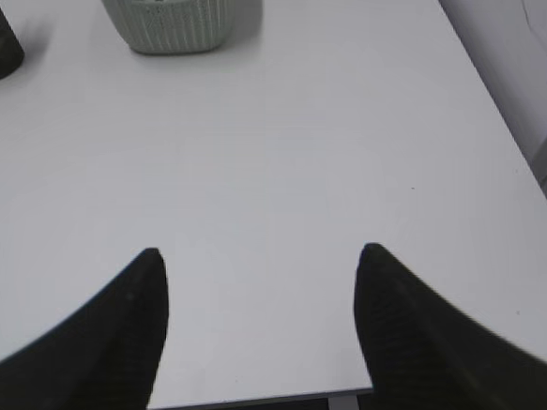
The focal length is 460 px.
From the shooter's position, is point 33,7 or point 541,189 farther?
point 33,7

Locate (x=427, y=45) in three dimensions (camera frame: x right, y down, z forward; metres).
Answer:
(0.172, -0.179, 0.514)

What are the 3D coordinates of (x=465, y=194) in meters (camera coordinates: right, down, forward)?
(0.166, -0.009, 0.403)

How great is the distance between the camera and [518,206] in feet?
1.292

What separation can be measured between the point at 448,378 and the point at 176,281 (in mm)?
315

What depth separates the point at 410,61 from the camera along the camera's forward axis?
502mm

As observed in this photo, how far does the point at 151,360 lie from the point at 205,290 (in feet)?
0.838

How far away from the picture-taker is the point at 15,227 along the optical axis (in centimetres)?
39.8

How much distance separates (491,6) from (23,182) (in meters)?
0.522

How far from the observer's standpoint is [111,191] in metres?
0.416

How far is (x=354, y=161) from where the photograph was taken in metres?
0.427

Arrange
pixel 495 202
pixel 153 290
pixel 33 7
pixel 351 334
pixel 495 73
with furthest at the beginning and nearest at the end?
pixel 33 7
pixel 495 73
pixel 495 202
pixel 351 334
pixel 153 290

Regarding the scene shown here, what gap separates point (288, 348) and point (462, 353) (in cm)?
27.2

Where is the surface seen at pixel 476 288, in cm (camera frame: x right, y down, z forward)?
(15.3, 6.3, 35.5)

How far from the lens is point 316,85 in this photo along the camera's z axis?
0.486 meters

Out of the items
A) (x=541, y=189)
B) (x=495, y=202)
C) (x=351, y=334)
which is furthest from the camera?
(x=541, y=189)

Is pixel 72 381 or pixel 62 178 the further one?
pixel 62 178

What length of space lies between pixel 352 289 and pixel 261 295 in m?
0.070

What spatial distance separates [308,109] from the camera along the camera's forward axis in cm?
46.8

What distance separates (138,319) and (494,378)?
6.6 centimetres

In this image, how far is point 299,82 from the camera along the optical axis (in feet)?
1.610

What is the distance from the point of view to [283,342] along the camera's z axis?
1.102 ft

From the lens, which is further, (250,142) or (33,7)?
(33,7)
